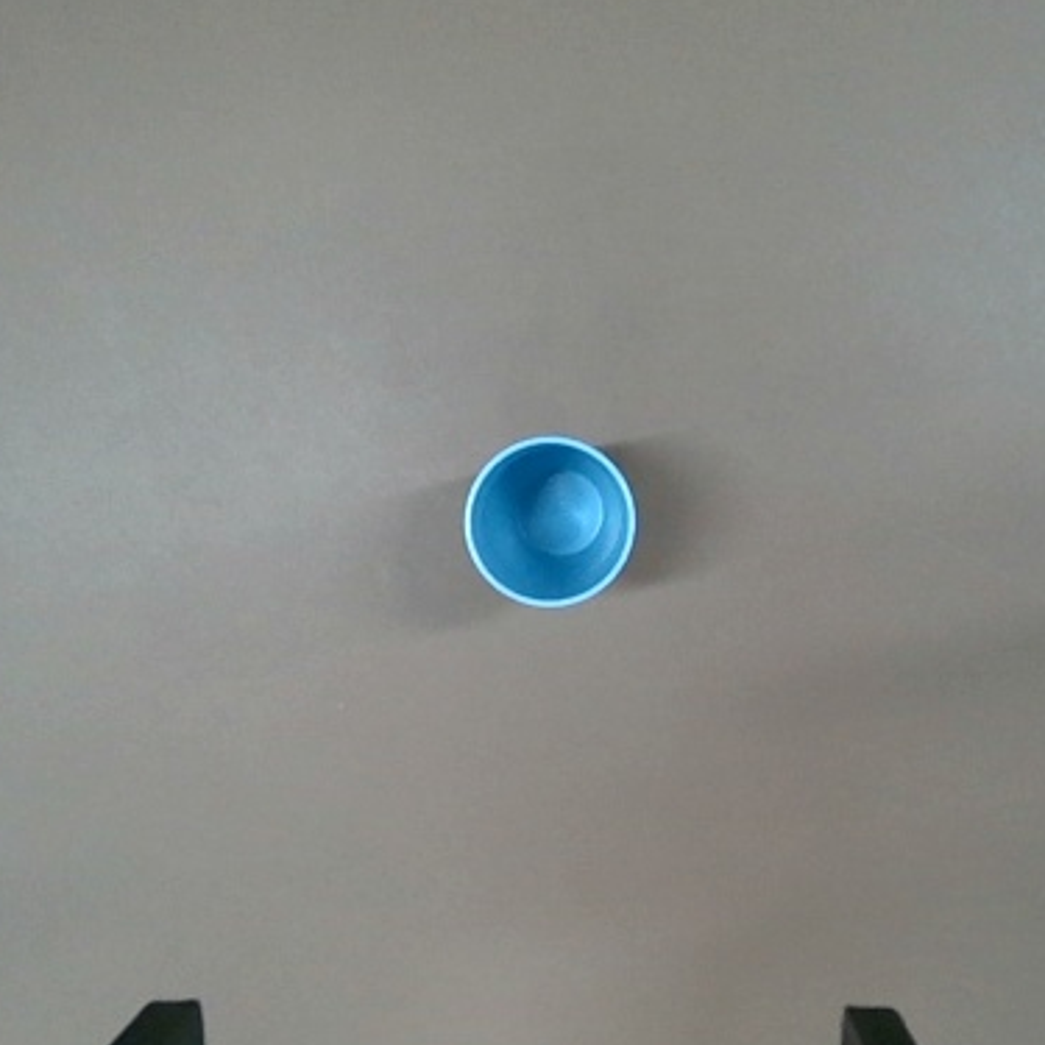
To grasp the blue cup, the gripper must open about 3 inches.
The distance between the lens and the blue cup is 23 inches.
